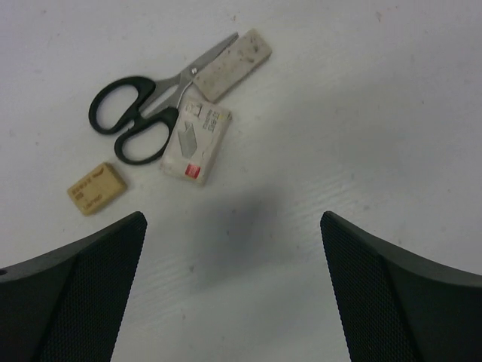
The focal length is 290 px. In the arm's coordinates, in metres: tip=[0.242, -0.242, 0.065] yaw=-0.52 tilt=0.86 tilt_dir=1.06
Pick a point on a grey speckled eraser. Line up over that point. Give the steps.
Grey speckled eraser: at (233, 65)
Where the gripper would land: (232, 219)
Error right in the picture ≈ 0.000 m
Error up in the picture ≈ 0.104 m
Picture right, in the arm's axes = (cos(yaw), sin(yaw)) = (cos(-0.52), sin(-0.52)) = (0.868, -0.497)
Picture up, in the arm's axes = (-sin(yaw), cos(yaw)) = (0.497, 0.868)
Move = error right × picture right + error up × picture up = 0.000 × (0.868, -0.497) + 0.104 × (0.497, 0.868) = (0.052, 0.090) m
Target = tip + move = (0.242, -0.242) + (0.052, 0.090) = (0.294, -0.152) m
Length of the move = √(0.052² + 0.090²) = 0.104 m
Already lined up (within 0.02 m)? 0.104 ≥ 0.02, so no
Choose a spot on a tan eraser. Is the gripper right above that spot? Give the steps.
Tan eraser: at (96, 189)
Where the gripper would land: (232, 219)
Error right in the picture ≈ -0.089 m
Error up in the picture ≈ 0.021 m
Picture right, in the arm's axes = (cos(yaw), sin(yaw)) = (cos(-0.52), sin(-0.52)) = (0.868, -0.497)
Picture up, in the arm's axes = (-sin(yaw), cos(yaw)) = (0.497, 0.868)
Move = error right × picture right + error up × picture up = -0.089 × (0.868, -0.497) + 0.021 × (0.497, 0.868) = (-0.067, 0.062) m
Target = tip + move = (0.242, -0.242) + (-0.067, 0.062) = (0.175, -0.180) m
Length of the move = √((-0.067)² + 0.062²) = 0.091 m
Lined up (within 0.02 m)? 0.091 ≥ 0.02, so no
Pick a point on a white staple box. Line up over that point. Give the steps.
White staple box: at (197, 140)
Where the gripper would land: (232, 219)
Error right in the picture ≈ -0.023 m
Error up in the picture ≈ 0.052 m
Picture right, in the arm's axes = (cos(yaw), sin(yaw)) = (cos(-0.52), sin(-0.52)) = (0.868, -0.497)
Picture up, in the arm's axes = (-sin(yaw), cos(yaw)) = (0.497, 0.868)
Move = error right × picture right + error up × picture up = -0.023 × (0.868, -0.497) + 0.052 × (0.497, 0.868) = (0.006, 0.057) m
Target = tip + move = (0.242, -0.242) + (0.006, 0.057) = (0.248, -0.185) m
Length of the move = √(0.006² + 0.057²) = 0.057 m
Already lined up (within 0.02 m)? 0.057 ≥ 0.02, so no
